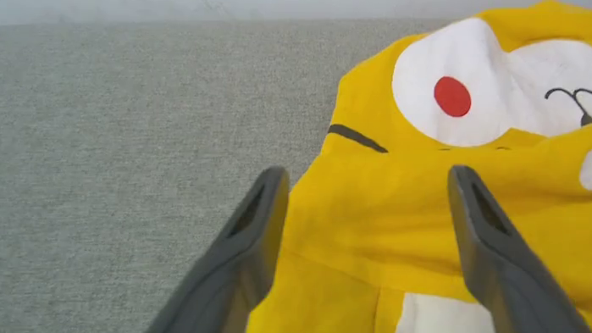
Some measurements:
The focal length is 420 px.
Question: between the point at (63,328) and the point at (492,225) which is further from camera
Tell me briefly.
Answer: The point at (63,328) is the farther one.

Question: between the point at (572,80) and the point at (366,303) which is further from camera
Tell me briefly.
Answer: The point at (572,80) is the farther one.

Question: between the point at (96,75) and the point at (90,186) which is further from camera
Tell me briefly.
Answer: The point at (96,75) is the farther one.

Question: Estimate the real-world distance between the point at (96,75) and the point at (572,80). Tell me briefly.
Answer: Around 12.2 in, point to point.

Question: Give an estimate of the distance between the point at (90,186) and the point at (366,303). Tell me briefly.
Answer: About 6.0 in, straight-line.

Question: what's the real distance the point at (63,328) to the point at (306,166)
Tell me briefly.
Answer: Roughly 4.6 in in a straight line.

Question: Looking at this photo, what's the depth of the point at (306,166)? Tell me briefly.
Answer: The point at (306,166) sits about 8.9 in away.

